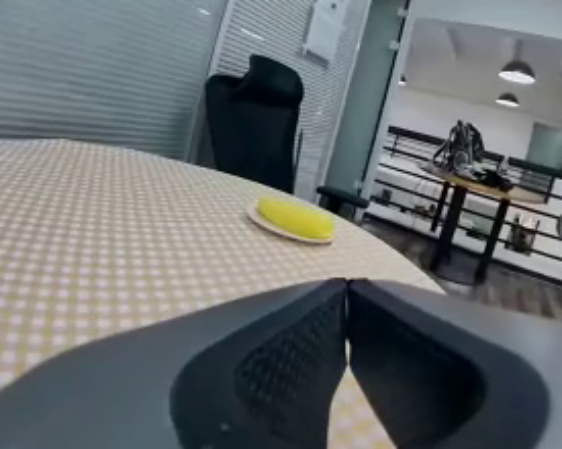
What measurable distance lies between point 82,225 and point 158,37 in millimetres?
716

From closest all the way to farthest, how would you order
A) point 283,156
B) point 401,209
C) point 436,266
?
point 283,156, point 436,266, point 401,209

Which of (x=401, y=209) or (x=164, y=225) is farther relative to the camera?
(x=401, y=209)

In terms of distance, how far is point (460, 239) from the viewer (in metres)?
2.748

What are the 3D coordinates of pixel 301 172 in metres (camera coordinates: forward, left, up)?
(1.826, -0.118, 0.305)

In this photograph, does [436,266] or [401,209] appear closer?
[436,266]

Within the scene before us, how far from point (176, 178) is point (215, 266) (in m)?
0.344

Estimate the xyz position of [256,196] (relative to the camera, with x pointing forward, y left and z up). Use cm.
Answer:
(70.5, 5.6, 6.1)

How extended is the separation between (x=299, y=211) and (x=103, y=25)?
0.742 m

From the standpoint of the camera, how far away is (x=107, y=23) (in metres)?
0.697

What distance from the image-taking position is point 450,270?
2176 mm

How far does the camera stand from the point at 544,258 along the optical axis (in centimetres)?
260.2

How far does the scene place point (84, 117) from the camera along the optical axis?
79.5 centimetres

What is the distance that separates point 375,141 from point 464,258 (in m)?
1.321

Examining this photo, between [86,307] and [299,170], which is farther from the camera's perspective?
[299,170]

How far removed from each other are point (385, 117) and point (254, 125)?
1.900m

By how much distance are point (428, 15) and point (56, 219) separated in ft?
10.030

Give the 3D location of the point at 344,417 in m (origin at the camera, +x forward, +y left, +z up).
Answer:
(0.246, -0.045, -0.160)

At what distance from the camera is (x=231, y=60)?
3.545ft

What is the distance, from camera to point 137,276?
358mm

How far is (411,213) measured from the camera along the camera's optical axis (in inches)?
122.68

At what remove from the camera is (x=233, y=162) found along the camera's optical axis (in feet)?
3.540

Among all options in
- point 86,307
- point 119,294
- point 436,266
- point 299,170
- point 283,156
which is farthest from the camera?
point 436,266
